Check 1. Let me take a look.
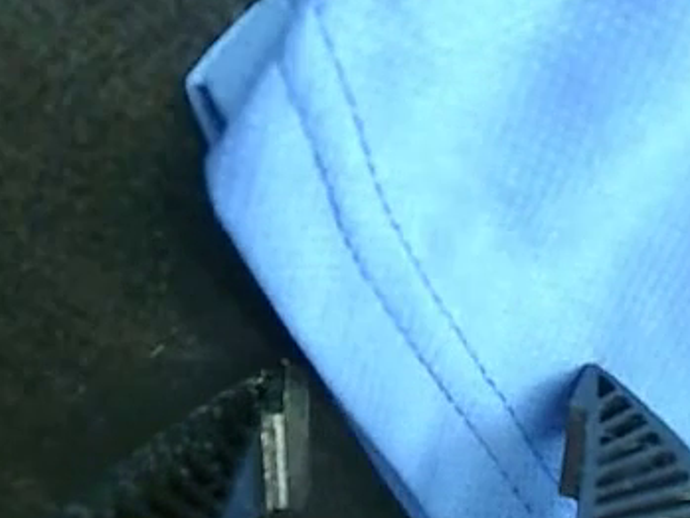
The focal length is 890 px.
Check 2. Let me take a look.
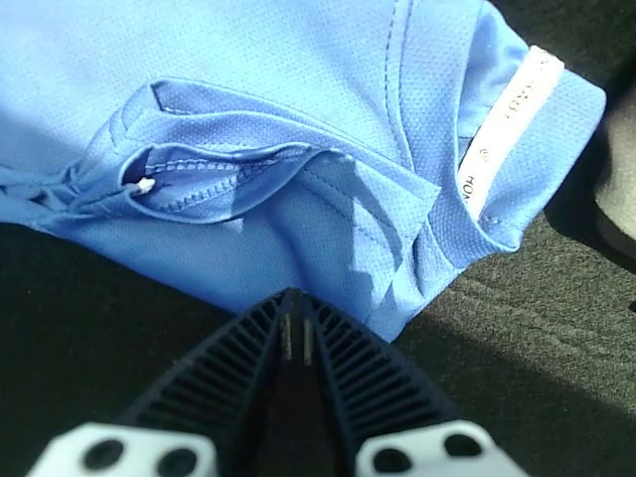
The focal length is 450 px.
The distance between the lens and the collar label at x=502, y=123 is 14.1 centimeters.
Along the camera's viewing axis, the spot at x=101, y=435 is 7.4 centimeters out.
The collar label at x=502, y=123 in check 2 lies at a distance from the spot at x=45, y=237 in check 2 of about 17.7 centimeters.
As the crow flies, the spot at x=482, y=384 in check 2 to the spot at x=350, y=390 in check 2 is 14.0 centimeters.
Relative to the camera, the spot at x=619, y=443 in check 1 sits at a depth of 10.7 centimeters.
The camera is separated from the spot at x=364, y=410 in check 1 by 12.9 centimeters.
